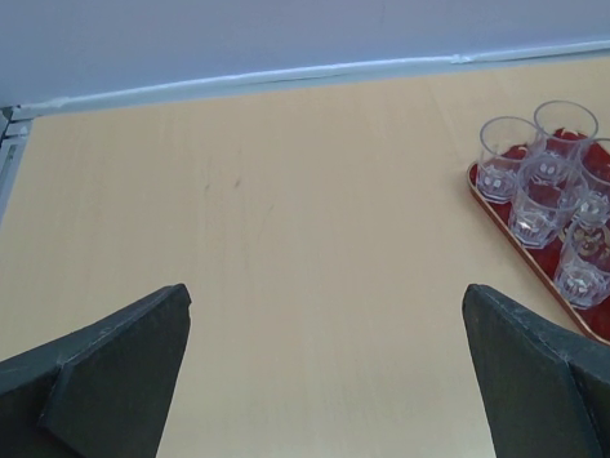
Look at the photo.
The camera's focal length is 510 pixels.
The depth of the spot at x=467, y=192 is 53.3 cm.
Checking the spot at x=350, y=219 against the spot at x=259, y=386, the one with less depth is the spot at x=259, y=386.
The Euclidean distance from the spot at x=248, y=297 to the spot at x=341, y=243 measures 10.6 cm.
